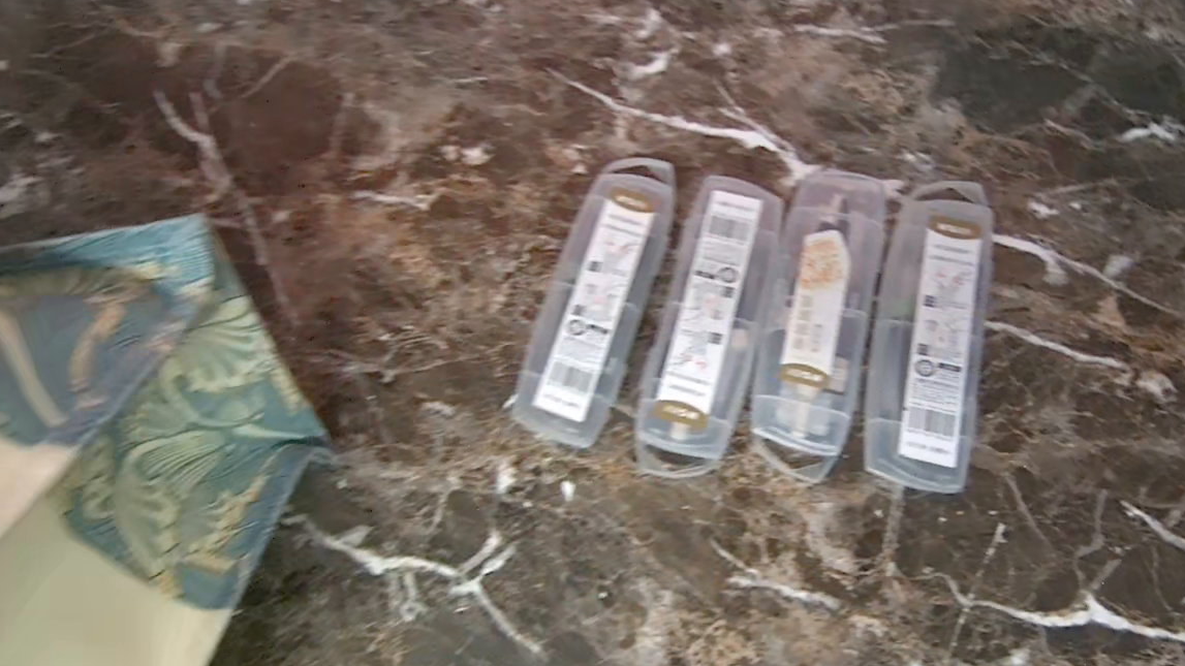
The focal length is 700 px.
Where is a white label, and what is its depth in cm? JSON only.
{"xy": [622, 229], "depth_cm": 34.1}
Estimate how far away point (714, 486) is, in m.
0.326
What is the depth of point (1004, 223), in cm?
34.7
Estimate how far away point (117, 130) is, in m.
0.396
